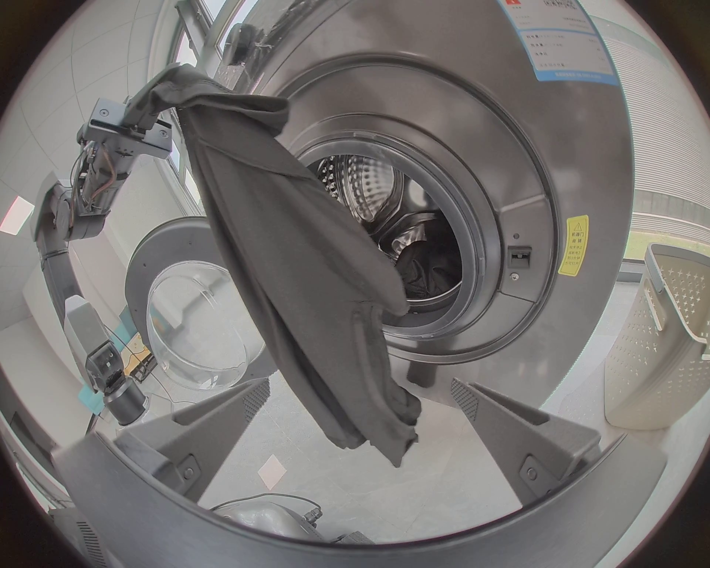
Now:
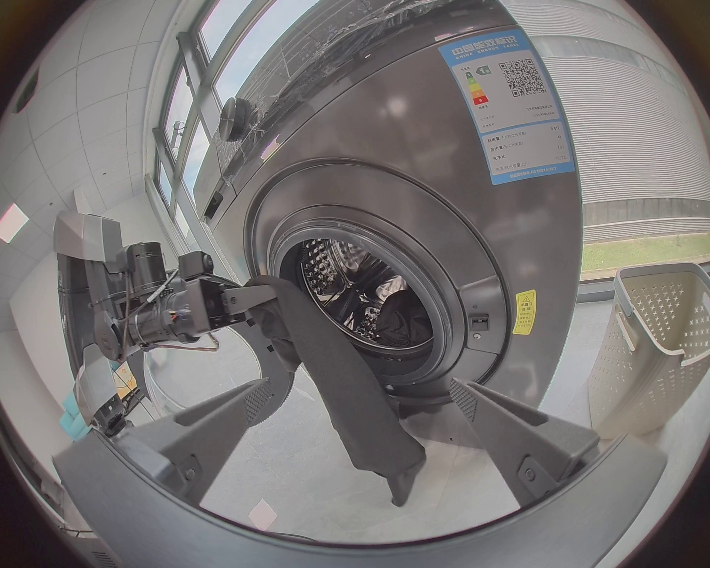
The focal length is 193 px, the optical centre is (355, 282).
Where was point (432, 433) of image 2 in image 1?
[443, 396]
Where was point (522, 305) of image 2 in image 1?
[572, 235]
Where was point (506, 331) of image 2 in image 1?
[549, 270]
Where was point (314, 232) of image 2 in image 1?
[328, 149]
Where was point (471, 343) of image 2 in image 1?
[506, 286]
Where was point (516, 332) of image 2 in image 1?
[562, 271]
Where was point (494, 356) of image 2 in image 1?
[530, 305]
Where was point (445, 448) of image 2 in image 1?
[455, 413]
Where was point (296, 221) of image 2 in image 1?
[307, 141]
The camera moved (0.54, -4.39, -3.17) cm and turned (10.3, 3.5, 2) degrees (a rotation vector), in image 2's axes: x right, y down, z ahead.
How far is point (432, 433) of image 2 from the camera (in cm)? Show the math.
Match in image 1: (443, 396)
Lens distortion: too large to triangulate
Depth: about 39.3 cm
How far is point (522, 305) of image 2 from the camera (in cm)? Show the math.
Match in image 1: (572, 235)
Lens distortion: too large to triangulate
Depth: about 14.3 cm
